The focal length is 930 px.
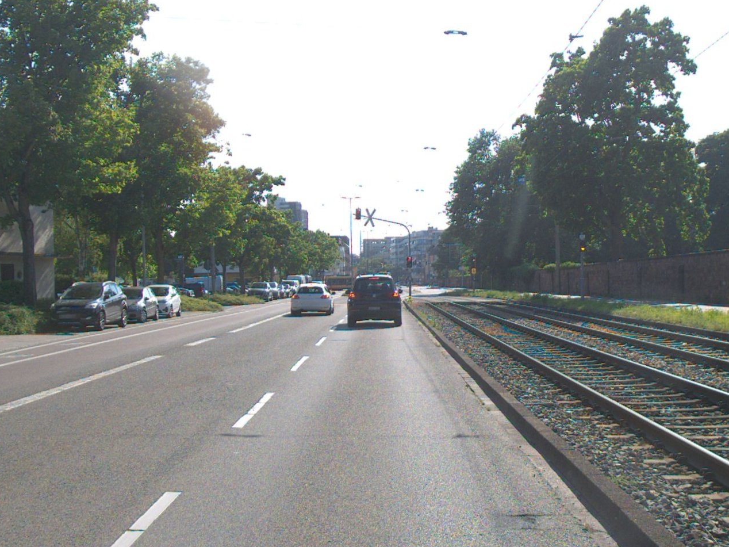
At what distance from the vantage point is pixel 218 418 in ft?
32.8

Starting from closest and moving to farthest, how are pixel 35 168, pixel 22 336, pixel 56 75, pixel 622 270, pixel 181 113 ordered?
pixel 22 336 → pixel 56 75 → pixel 35 168 → pixel 181 113 → pixel 622 270

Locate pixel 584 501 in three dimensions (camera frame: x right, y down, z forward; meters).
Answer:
(1.50, 1.48, 6.27)

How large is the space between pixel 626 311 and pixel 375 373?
18.3m

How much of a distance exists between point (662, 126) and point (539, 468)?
160ft

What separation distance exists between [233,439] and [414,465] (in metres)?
2.16

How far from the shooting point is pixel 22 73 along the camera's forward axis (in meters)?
35.6

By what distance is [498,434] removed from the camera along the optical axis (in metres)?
8.95

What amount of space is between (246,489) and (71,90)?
3257cm

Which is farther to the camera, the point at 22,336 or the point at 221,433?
the point at 22,336

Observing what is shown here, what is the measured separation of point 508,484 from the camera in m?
6.70

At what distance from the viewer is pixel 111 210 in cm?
4383

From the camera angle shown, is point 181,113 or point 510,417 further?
point 181,113

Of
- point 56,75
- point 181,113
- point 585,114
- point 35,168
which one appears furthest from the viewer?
point 585,114

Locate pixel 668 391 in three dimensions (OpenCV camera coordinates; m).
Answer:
(4.01, 1.48, 12.11)

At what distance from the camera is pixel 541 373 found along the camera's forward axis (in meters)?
14.3

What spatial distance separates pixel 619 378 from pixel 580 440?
616cm

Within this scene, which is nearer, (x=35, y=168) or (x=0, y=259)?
(x=35, y=168)

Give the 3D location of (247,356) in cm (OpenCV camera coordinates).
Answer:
(-221, 150, 1757)

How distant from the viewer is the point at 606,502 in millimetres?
6157

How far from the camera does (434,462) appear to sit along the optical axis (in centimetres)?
769

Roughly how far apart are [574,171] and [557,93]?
20.2ft

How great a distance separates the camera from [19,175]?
3897 centimetres
